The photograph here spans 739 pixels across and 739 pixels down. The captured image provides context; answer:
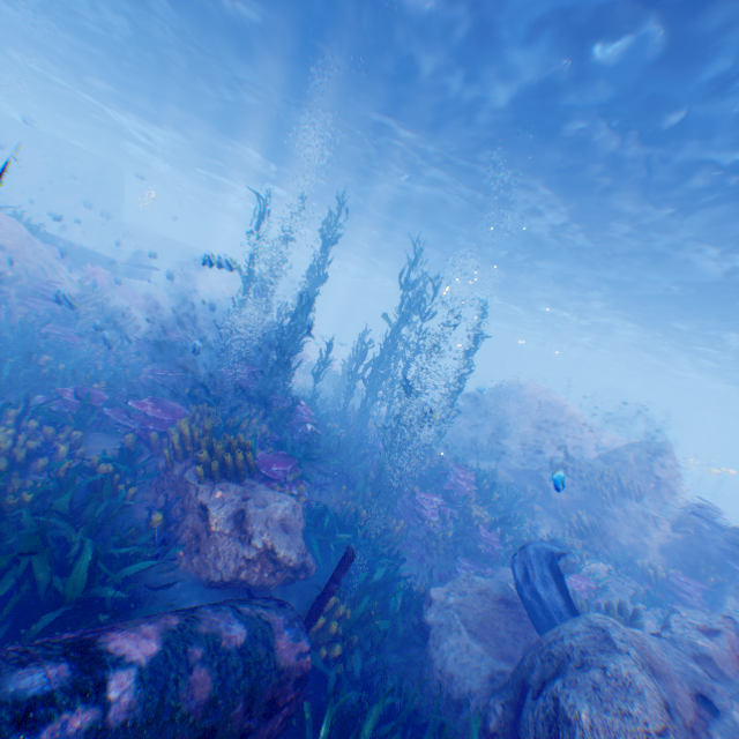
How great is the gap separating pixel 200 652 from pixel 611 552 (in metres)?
11.9

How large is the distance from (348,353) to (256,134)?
173 feet

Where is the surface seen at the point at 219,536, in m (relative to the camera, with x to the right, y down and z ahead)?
(-2.30, 2.57, 5.70)

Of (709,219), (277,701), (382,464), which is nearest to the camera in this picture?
(277,701)

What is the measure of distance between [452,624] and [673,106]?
13.3m

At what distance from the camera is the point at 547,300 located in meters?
30.9

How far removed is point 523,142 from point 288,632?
15.5 m

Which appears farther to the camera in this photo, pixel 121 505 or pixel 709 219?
pixel 709 219

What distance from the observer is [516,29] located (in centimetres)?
912

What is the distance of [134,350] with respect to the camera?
14.1 m

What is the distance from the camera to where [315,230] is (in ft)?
124

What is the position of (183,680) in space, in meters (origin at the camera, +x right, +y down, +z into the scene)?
(-1.53, 2.55, 3.03)

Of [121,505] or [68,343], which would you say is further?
[68,343]

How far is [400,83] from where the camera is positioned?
12.5 meters

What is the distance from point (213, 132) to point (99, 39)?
6.38 m

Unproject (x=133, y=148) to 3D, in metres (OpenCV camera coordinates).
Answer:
(-21.49, -20.12, 33.62)

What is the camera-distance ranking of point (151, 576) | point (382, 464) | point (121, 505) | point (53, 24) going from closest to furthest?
point (151, 576) < point (121, 505) < point (382, 464) < point (53, 24)

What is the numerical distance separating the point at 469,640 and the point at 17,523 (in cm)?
691

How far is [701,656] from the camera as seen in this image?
5387 mm

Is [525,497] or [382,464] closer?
[382,464]

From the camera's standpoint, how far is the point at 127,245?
1378 inches

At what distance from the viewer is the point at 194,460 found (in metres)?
6.66

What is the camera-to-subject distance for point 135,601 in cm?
482
